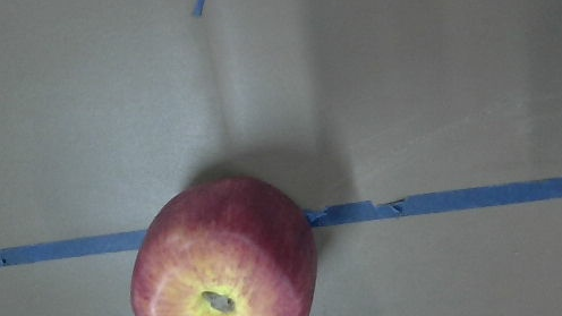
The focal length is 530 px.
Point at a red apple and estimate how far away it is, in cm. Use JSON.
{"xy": [224, 278], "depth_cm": 18.9}
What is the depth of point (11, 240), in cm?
26.7
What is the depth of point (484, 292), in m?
0.245
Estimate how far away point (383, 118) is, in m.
0.226
